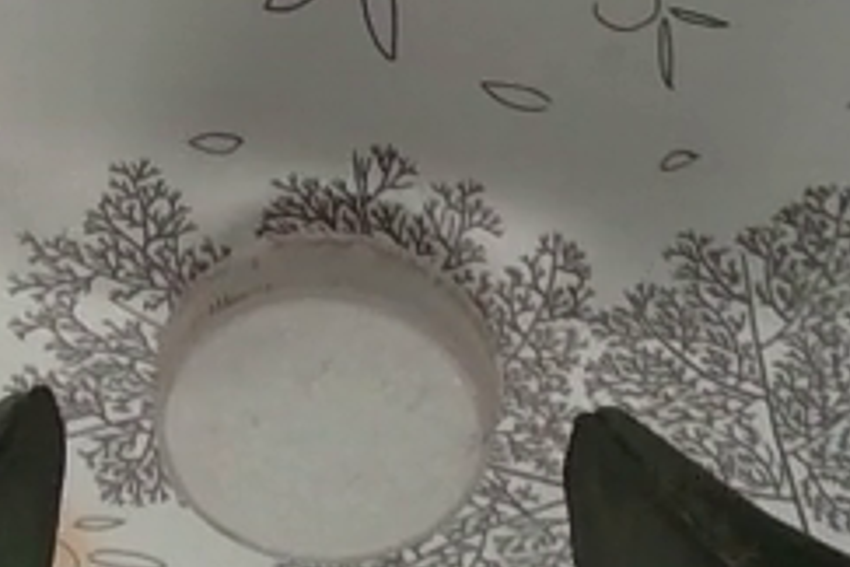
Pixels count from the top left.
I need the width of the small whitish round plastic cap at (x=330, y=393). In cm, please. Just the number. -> 3.9
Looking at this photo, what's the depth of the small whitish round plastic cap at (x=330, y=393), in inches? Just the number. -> 6.0
